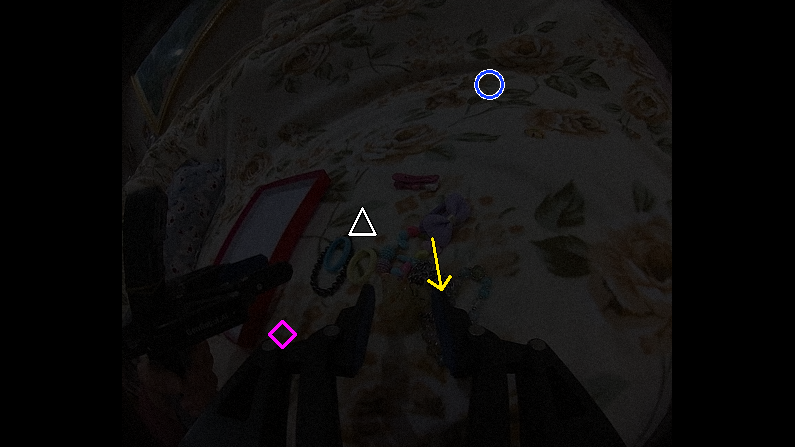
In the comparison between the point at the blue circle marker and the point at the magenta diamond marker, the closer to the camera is the point at the magenta diamond marker.
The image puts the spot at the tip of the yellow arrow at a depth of 11.6 cm.
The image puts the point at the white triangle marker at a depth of 24.2 cm.
